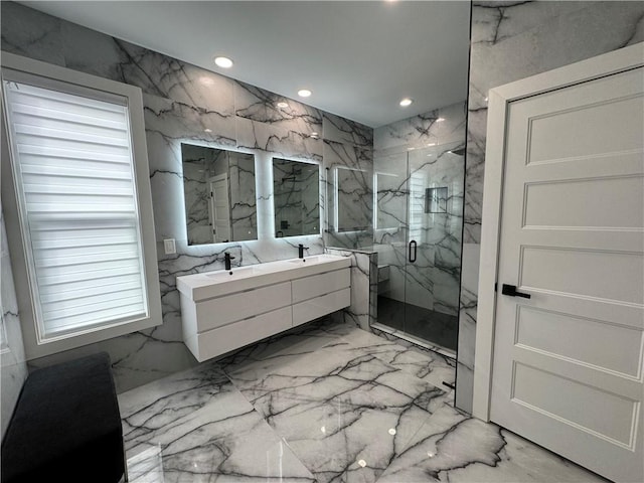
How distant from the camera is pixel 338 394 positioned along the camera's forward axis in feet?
6.88

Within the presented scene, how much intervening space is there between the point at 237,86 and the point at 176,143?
876mm

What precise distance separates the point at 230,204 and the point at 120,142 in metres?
0.99

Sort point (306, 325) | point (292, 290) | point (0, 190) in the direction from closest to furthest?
point (0, 190), point (292, 290), point (306, 325)

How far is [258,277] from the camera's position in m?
2.38

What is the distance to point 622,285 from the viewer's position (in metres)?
1.27

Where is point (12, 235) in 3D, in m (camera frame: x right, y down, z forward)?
(-1.92, -0.03, 1.63)

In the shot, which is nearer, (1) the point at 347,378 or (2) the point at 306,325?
(1) the point at 347,378

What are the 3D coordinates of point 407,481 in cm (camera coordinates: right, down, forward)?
(46, 129, 141)

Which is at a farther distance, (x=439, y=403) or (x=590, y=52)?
(x=439, y=403)

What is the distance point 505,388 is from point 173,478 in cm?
205

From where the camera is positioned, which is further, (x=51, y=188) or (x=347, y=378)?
(x=347, y=378)

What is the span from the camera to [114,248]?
205 cm

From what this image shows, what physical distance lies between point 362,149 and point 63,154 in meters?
3.36

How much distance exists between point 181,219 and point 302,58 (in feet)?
5.78

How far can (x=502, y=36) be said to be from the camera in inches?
59.4

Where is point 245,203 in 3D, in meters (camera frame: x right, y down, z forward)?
(-0.82, -0.40, 2.80)

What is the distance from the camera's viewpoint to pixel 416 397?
2.05 m

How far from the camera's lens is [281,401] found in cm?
203

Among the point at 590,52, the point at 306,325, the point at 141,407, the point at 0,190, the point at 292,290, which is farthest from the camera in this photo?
the point at 306,325

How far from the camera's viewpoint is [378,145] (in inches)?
162

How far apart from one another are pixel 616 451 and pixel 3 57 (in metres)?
4.06

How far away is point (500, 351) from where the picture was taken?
169 centimetres
